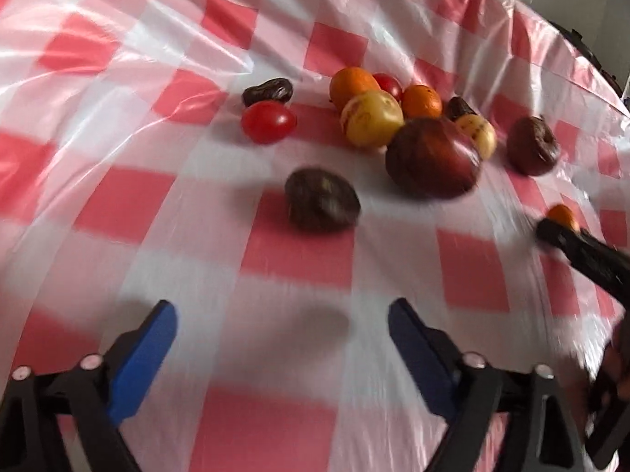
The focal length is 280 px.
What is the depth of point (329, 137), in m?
0.208
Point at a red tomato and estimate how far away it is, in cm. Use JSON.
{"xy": [267, 122], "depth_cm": 17.9}
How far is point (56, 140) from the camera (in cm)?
13.1
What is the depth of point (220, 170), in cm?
17.7
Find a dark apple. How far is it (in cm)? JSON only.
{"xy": [431, 159], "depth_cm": 14.3}
